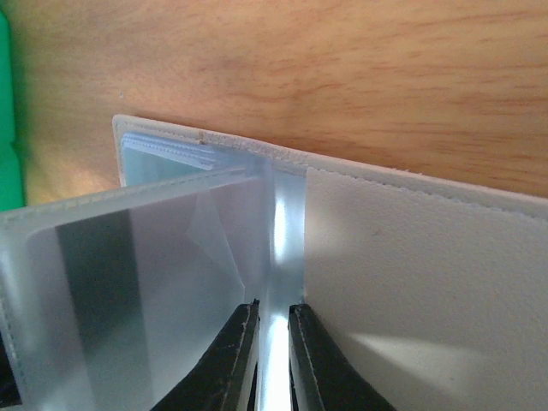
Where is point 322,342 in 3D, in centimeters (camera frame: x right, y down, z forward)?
(1.1, 2.9, 7.1)

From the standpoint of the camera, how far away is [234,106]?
97 millimetres

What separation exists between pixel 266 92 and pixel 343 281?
52 millimetres

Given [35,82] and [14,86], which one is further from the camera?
[14,86]

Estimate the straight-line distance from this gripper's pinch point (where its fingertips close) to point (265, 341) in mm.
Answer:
15

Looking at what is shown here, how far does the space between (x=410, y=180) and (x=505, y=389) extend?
0.144ft

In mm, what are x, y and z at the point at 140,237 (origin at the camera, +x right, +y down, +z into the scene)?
(-27, 7, 68)

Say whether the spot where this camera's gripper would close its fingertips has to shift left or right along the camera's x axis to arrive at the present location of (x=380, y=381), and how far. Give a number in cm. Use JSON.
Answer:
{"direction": "right", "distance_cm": 2.7}

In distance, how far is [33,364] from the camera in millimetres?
62

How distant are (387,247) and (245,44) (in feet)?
0.205

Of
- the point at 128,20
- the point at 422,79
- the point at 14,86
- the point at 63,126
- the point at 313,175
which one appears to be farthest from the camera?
the point at 14,86

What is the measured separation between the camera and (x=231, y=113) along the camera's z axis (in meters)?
0.098

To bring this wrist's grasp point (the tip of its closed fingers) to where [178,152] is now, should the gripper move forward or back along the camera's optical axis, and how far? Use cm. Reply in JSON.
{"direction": "forward", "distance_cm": 2.5}

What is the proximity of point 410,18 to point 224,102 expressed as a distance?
55 millimetres

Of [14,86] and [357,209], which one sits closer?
[357,209]

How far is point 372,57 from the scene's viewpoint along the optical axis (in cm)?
6.7

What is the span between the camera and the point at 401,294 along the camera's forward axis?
7.5cm

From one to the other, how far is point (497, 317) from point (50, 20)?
0.225m

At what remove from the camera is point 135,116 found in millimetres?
136

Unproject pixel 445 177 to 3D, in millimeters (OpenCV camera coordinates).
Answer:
(33, -5, 63)

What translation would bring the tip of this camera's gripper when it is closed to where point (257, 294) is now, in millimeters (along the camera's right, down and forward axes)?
(-5, -6, 6)

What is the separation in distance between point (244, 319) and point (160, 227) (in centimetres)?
3.1

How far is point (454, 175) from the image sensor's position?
2.43 inches

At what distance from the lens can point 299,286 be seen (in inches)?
3.68

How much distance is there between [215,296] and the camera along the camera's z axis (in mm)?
90

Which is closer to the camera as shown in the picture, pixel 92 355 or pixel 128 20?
pixel 92 355

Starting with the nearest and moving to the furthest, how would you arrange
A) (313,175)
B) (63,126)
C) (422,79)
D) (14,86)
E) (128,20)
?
1. (422,79)
2. (313,175)
3. (128,20)
4. (63,126)
5. (14,86)
